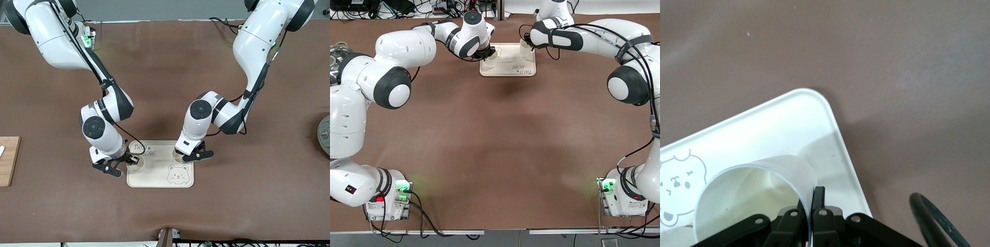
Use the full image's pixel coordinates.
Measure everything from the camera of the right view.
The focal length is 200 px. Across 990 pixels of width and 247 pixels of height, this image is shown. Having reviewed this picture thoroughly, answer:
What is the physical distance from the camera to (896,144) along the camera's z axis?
0.713 feet

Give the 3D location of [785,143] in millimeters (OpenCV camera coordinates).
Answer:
(-49, 23, 237)

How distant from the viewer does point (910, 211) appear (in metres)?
0.22

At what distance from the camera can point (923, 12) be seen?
8.07 inches

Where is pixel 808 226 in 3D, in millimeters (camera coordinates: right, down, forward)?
(-12, 65, 127)

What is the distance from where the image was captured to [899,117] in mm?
215

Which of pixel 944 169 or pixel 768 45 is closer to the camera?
pixel 944 169

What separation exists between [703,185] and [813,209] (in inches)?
8.20

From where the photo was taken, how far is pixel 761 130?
24.1 cm

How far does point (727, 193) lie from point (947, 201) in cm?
21.6

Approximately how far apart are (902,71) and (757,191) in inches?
7.59

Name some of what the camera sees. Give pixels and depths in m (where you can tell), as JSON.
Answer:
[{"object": "black cable", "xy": [933, 221]}, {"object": "tray", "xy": [778, 128], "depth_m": 0.237}, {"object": "cup", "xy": [752, 198], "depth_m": 0.185}]

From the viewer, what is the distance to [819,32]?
225 millimetres

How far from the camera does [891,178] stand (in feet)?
0.72

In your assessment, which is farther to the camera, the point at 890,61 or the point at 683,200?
the point at 683,200

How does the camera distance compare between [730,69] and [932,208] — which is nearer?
[932,208]

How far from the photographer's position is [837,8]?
0.722 feet

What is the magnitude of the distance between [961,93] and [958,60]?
1.33 inches
